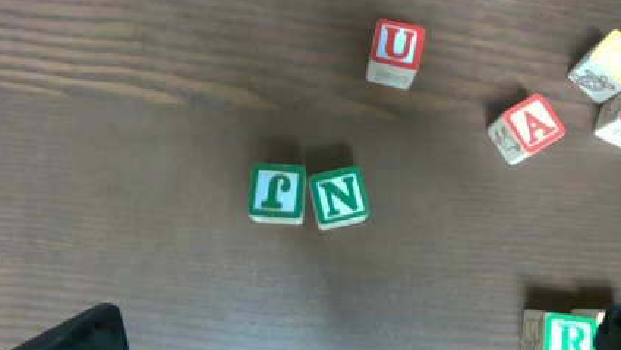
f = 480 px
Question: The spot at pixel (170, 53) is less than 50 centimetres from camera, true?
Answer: Yes.

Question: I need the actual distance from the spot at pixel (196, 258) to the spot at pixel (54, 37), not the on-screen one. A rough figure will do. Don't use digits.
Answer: Eighteen centimetres.

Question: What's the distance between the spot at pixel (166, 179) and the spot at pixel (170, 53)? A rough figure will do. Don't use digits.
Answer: Eight centimetres.

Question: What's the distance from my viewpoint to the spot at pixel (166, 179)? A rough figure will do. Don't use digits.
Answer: Thirty-one centimetres.

